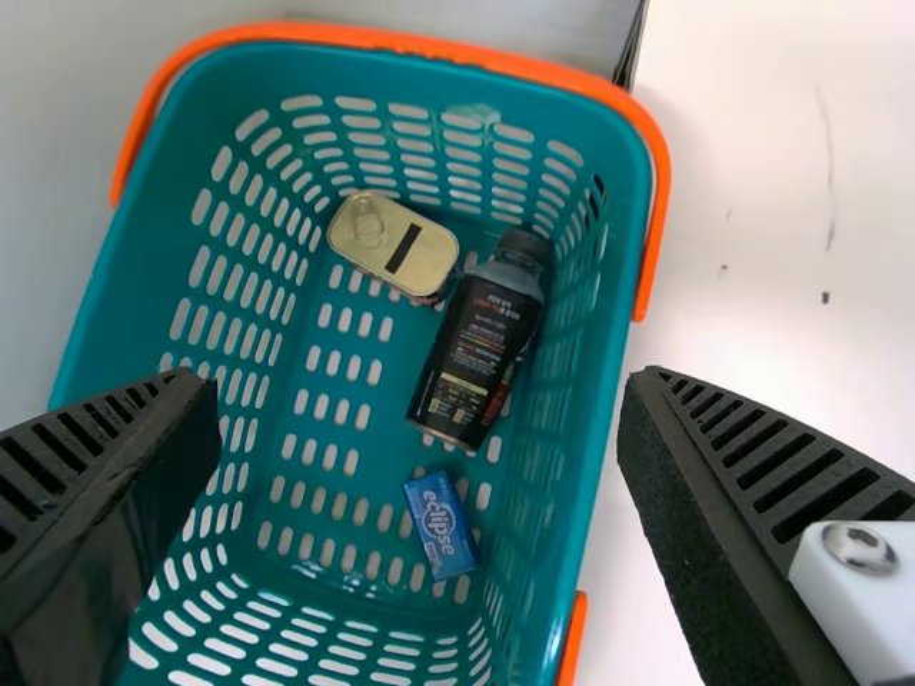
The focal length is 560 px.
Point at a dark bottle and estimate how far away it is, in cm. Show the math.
Location: (479, 345)
Opposite edges: (440, 437), (531, 230)
Size in pixels = √((531 - 440)² + (437 - 230)²) = 226 px
Actual size ≈ 16.5 cm
Distance from the camera = focal length · actual size / size in pixels = 560 · 16.5 / 226 = 40.9 cm
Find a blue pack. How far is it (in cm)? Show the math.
Location: (441, 525)
Opposite edges: (424, 475), (457, 574)
Size in pixels = √((457 - 424)² + (574 - 475)²) = 104 px
Actual size ≈ 7.5 cm
Distance from the camera = focal length · actual size / size in pixels = 560 · 7.5 / 104 = 40.4 cm
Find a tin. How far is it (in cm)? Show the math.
Location: (393, 243)
Opposite edges: (334, 213), (448, 273)
Size in pixels = √((448 - 334)² + (273 - 213)²) = 129 px
Actual size ≈ 10.2 cm
Distance from the camera = focal length · actual size / size in pixels = 560 · 10.2 / 129 = 44.3 cm
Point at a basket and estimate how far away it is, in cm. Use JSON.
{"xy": [106, 309], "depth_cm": 27.4}
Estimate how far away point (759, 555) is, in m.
0.070
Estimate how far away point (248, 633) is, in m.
0.359
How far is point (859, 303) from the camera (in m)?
0.311
